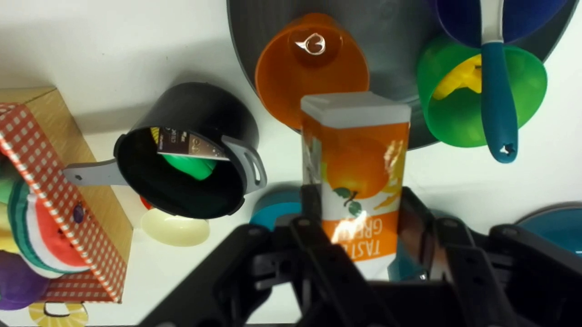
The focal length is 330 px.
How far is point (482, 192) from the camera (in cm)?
40.3
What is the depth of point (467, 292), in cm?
8.2
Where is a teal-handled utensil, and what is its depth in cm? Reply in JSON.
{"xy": [498, 105], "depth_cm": 19.2}
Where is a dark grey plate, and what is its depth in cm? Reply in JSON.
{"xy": [391, 25], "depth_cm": 28.5}
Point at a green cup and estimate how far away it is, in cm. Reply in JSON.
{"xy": [451, 112], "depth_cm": 27.8}
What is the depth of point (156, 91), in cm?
33.8
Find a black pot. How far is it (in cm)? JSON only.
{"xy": [197, 109], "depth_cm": 28.1}
